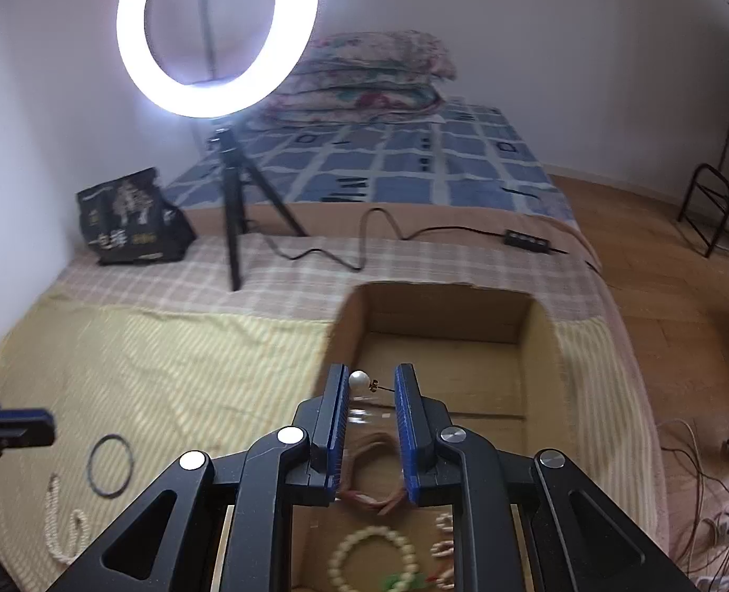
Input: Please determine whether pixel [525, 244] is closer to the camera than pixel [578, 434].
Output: No
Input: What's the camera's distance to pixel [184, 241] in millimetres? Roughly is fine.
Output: 458 mm
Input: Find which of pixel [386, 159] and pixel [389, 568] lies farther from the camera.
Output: Pixel [386, 159]
